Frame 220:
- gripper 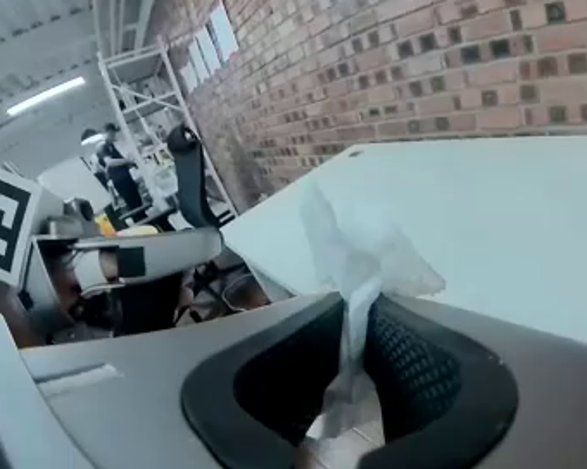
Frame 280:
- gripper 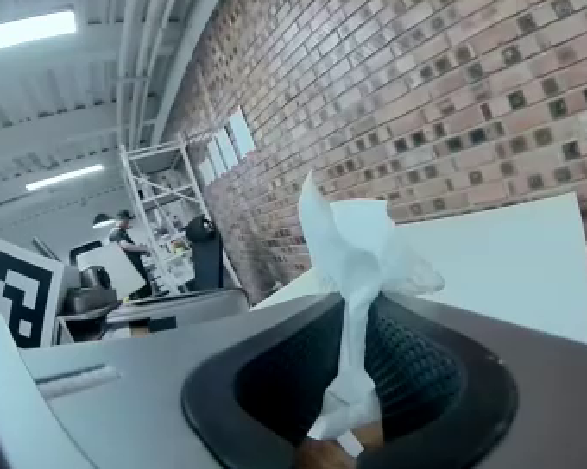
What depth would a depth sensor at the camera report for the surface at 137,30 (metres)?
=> 1.611
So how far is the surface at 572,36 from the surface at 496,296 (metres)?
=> 0.636
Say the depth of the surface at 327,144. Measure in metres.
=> 1.062
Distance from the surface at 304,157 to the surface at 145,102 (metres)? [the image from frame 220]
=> 1.855
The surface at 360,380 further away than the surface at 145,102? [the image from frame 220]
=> No.
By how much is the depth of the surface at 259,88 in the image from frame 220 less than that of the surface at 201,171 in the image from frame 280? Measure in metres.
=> 1.266
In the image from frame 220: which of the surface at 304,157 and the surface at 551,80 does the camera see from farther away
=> surface at 304,157
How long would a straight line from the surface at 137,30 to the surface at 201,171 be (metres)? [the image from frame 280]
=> 1.375
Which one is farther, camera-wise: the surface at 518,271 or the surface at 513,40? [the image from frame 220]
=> surface at 513,40
